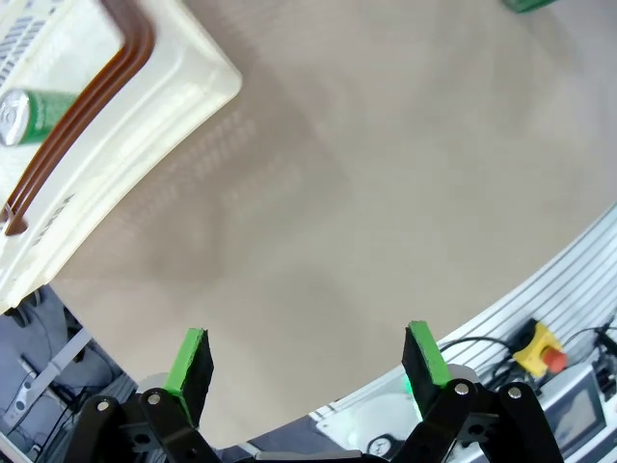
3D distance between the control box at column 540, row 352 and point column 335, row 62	56.7 cm.
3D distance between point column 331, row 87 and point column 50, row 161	25.8 cm.
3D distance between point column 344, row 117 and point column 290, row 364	29.7 cm.
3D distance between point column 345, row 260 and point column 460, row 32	27.6 cm.
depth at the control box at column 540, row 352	49.8 cm.
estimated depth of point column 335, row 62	31.1 cm.
